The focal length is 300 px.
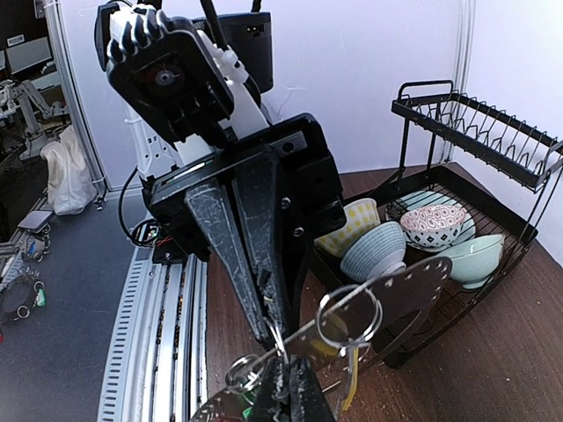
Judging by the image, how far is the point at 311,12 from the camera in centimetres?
56.9

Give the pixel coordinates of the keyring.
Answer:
(379, 311)

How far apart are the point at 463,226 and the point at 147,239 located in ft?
1.975

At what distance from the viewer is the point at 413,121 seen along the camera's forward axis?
0.411 meters

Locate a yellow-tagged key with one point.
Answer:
(349, 387)

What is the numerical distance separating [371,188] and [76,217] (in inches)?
29.70

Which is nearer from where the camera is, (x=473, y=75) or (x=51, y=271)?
(x=51, y=271)

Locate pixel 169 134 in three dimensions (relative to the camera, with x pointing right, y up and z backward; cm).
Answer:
(-5.1, 3.3, -12.3)

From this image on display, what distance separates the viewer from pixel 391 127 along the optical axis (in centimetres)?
76.7

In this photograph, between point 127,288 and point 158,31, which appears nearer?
point 158,31

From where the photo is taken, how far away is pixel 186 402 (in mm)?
320

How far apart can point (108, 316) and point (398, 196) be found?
0.604 metres

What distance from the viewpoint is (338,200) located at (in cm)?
17.0

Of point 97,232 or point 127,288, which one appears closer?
point 127,288

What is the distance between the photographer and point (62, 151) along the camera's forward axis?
605 millimetres

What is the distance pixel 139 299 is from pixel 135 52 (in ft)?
1.529

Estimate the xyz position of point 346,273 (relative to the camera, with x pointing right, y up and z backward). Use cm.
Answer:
(9.0, -9.7, -43.0)

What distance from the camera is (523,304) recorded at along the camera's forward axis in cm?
38.7

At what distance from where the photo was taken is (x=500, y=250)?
0.351 metres
